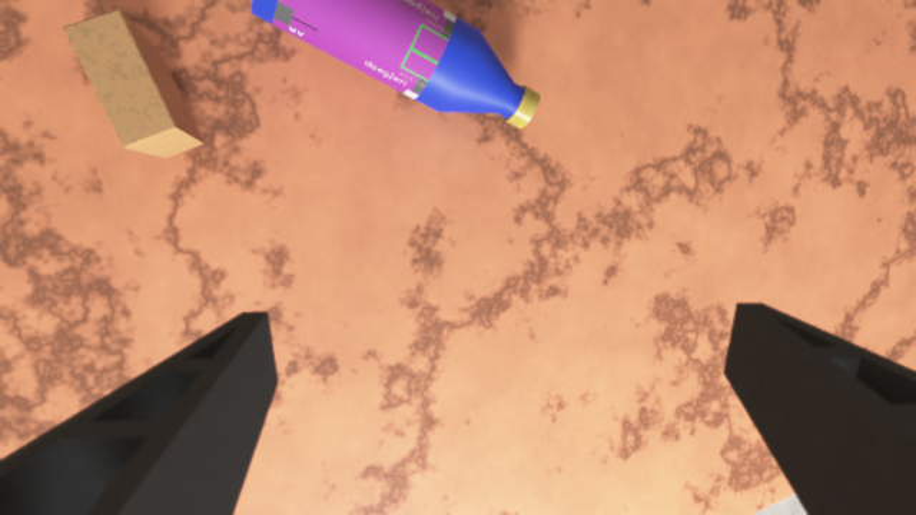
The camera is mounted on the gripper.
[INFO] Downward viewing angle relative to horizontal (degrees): 73
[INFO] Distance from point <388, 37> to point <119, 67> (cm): 16.7
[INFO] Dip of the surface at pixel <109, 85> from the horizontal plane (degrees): 0
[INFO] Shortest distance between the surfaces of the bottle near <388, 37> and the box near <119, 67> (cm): 6.6
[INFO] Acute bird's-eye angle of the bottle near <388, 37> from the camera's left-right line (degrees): 25
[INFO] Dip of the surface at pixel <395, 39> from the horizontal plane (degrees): 19
